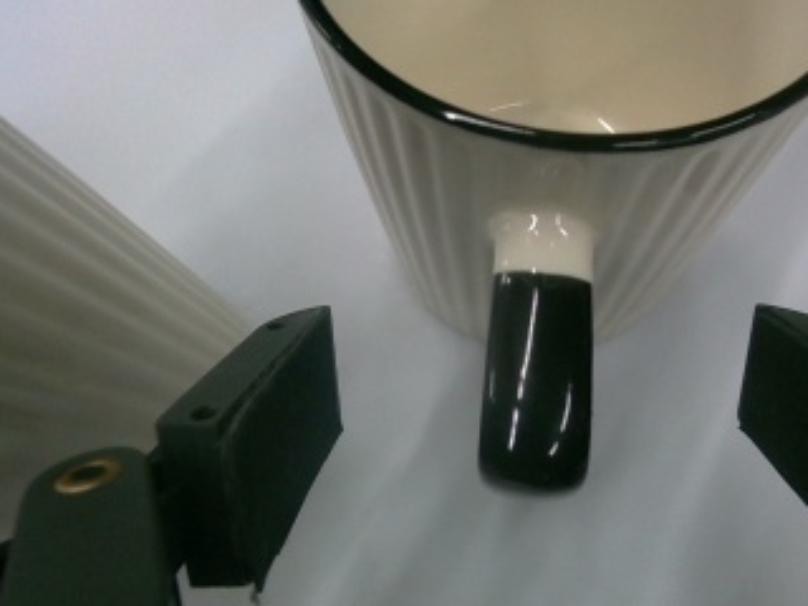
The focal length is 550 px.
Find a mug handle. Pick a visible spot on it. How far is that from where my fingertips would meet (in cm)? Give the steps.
Where the fingertips would meet: pixel (537, 334), depth ≈ 11.2 cm
Mug handle: pixel (536, 369), depth ≈ 7.1 cm
Ahead = object depth - fingertip depth = 7.1 - 11.2 = -4.1 cm
Right of the fingertips ≈ -0.4 cm
Down from the fingertips ≈ 0.2 cm
Distance = √(ahead² + right² + down²) = √((-4.1)² + (-0.4)² + 0.2²) = 4.1 cm
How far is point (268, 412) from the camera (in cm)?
7.4
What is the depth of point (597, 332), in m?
0.14
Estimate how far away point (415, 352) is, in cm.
15.4
